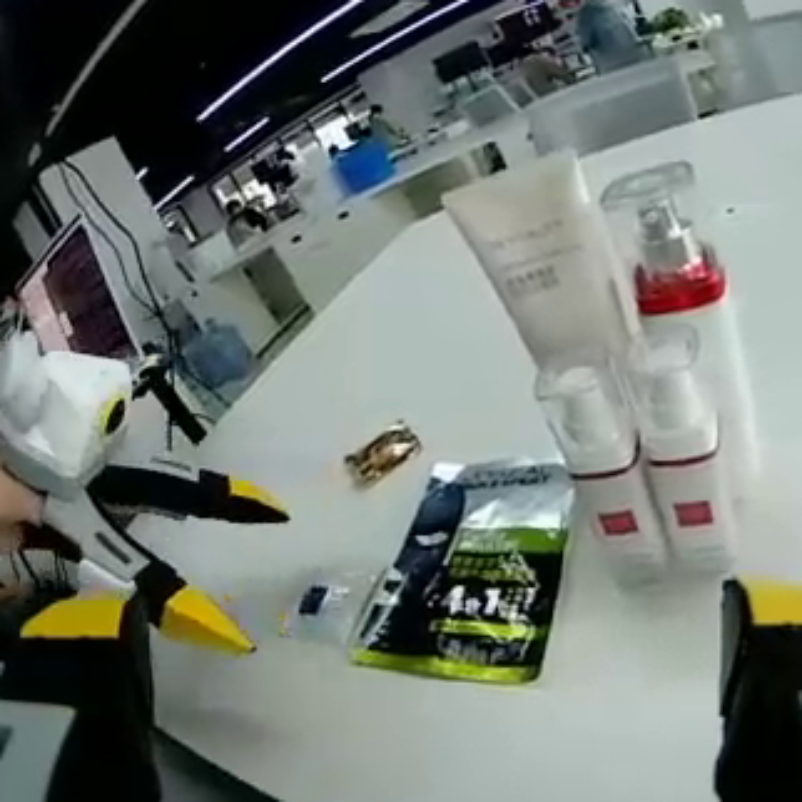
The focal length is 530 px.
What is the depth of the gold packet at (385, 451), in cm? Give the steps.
True span: about 6.1 cm
Edge pixels: (352, 475), (411, 433)
Span in the image = sqrt((411 - 352)^2 + (475 - 433)^2) = 72 px
Depth = focal length * true span / span in the image = 530 * 6.1 / 72 = 44.9 cm
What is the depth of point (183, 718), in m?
0.259
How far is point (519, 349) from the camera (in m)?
0.472
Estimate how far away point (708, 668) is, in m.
0.164
